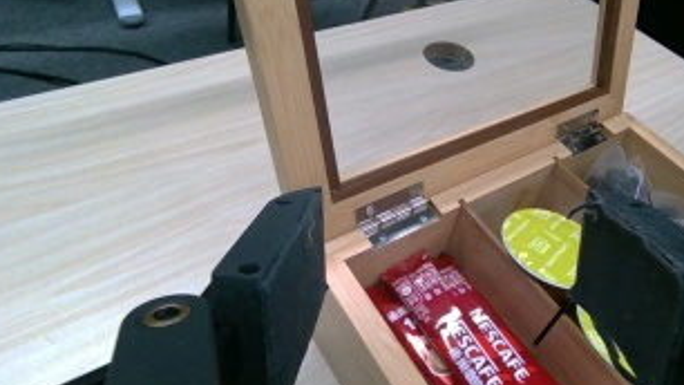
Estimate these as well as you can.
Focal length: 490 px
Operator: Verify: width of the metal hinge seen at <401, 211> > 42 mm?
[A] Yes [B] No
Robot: B
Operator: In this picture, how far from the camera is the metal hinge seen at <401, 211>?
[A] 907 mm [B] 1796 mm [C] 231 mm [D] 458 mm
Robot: C
